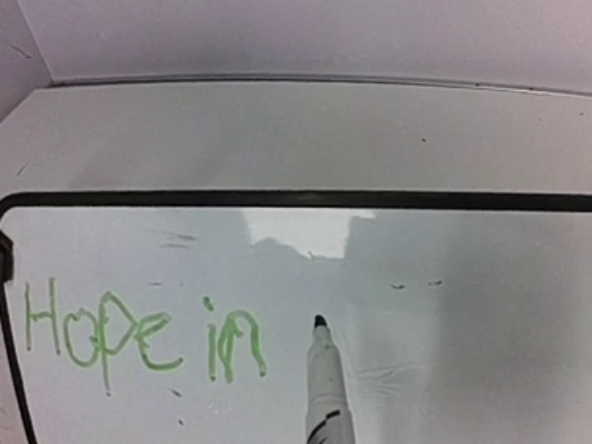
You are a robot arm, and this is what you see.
Query: distance camera the slim marker at (325,422)
Result: I'd estimate 10.4 cm.
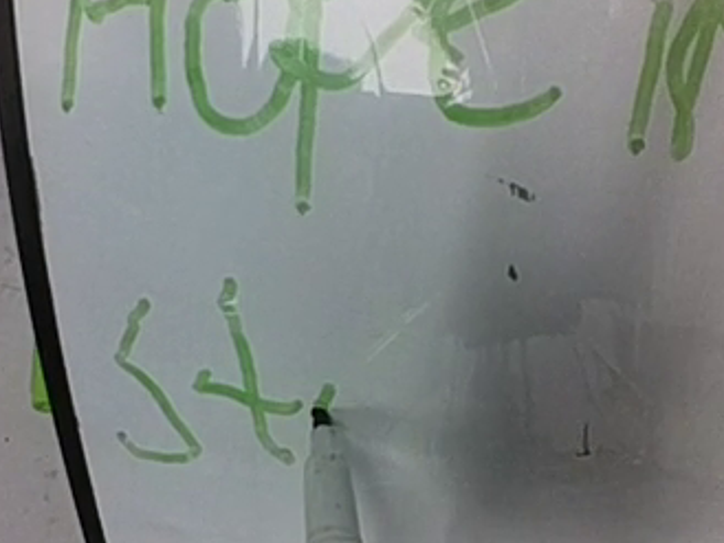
Query: distance camera the whiteboard at (687,495)
Result: I'd estimate 13.0 cm.
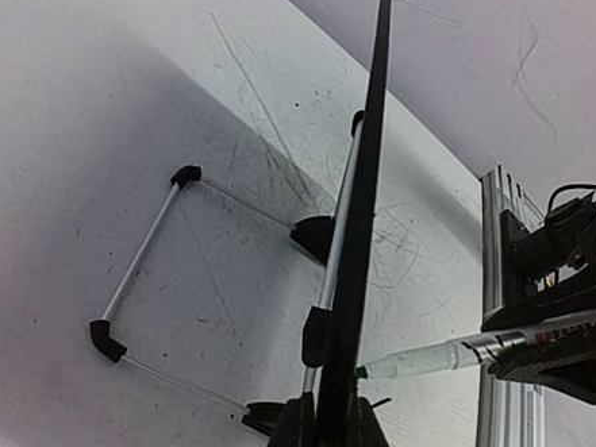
Query: distance camera the marker at (453,357)
Result: I'd estimate 13.1 cm.
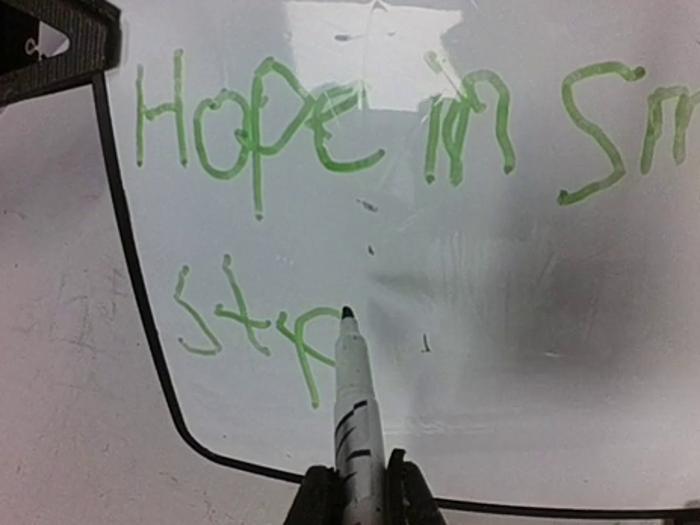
Query: distance camera the marker at (357,413)
Result: I'd estimate 10.6 cm.
